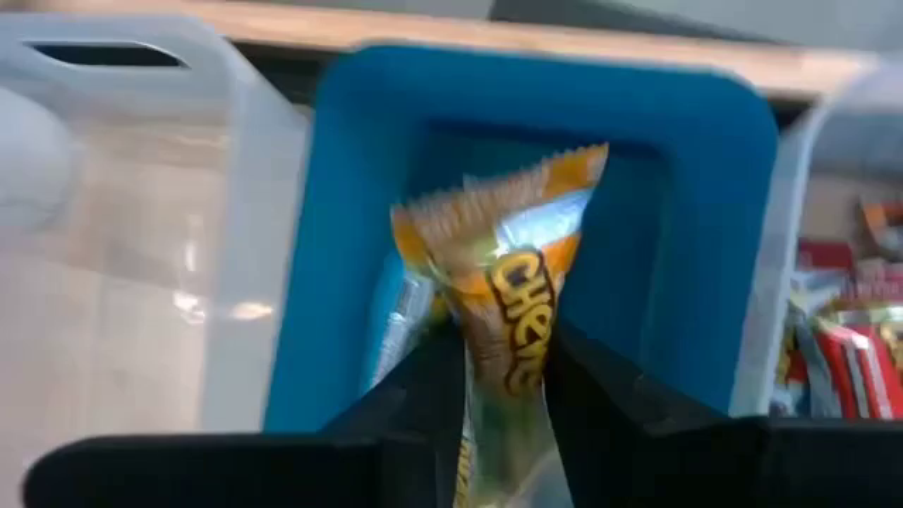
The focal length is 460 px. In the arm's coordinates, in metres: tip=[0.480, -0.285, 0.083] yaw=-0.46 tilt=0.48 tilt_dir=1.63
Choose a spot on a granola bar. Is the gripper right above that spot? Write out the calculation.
Granola bar: at (502, 288)
Spot straight below the gripper: (502, 332)
Offset right in the picture ≈ 0.005 m
Offset up in the picture ≈ 0.011 m
Picture right, in the arm's axes = (cos(yaw), sin(yaw)) = (cos(-0.46), sin(-0.46)) = (0.896, -0.444)
Picture up, in the arm's axes = (-sin(yaw), cos(yaw)) = (0.444, 0.896)
Move = offset right × picture right + offset up × picture up = 0.005 × (0.896, -0.444) + 0.011 × (0.444, 0.896) = (0.009, 0.008) m
New position = tip + move = (0.480, -0.285) + (0.009, 0.008) = (0.489, -0.277) m
Distance to move = √(0.009² + 0.008²) = 0.012 m
Lined up (within 0.02 m)? 0.012 < 0.02, so yes
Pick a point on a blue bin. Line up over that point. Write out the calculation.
Blue bin: at (706, 282)
Spot straight below the gripper: (502, 332)
Offset right in the picture ≈ 0.055 m
Offset up in the picture ≈ 0.011 m
Picture right, in the arm's axes = (cos(yaw), sin(yaw)) = (cos(-0.46), sin(-0.46)) = (0.896, -0.444)
Picture up, in the arm's axes = (-sin(yaw), cos(yaw)) = (0.444, 0.896)
Move = offset right × picture right + offset up × picture up = 0.055 × (0.896, -0.444) + 0.011 × (0.444, 0.896) = (0.054, -0.015) m
New position = tip + move = (0.480, -0.285) + (0.054, -0.015) = (0.534, -0.300) m
Distance to move = √(0.054² + (-0.015)²) = 0.056 m
Already lined up (within 0.02 m)? 0.056 ≥ 0.02, so no
